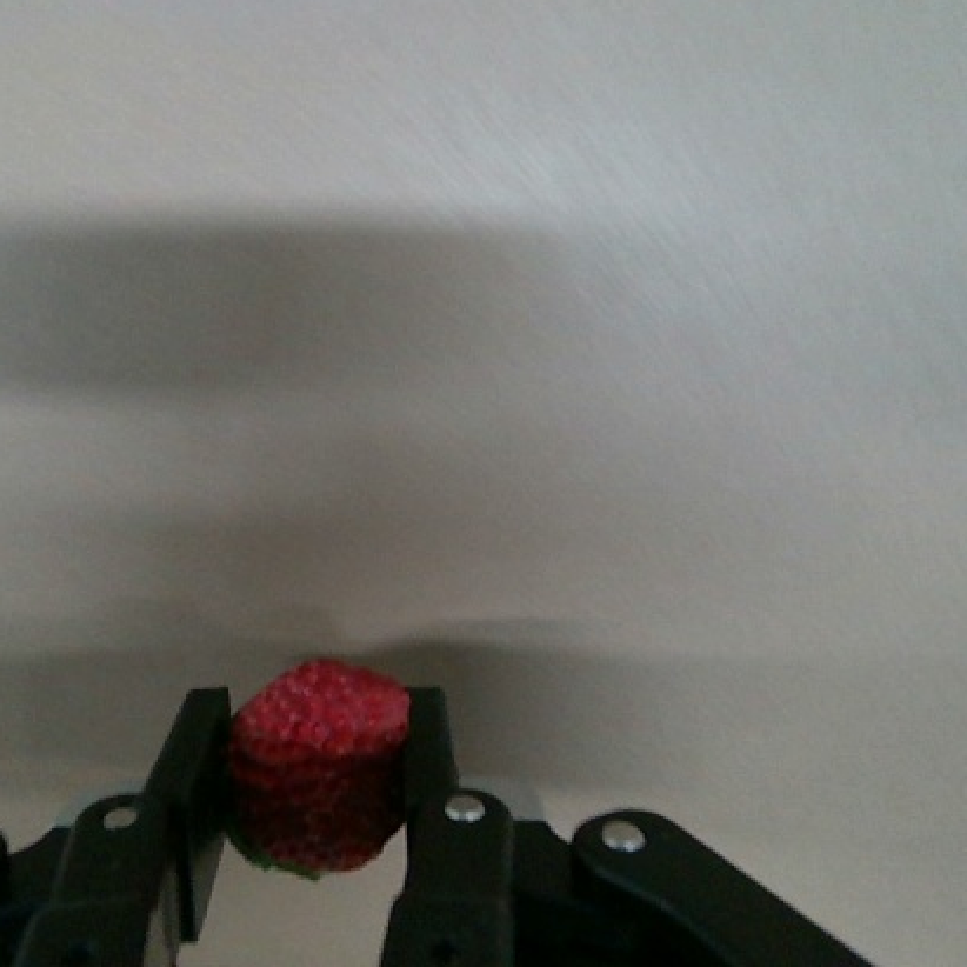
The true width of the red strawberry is 2.6 cm.
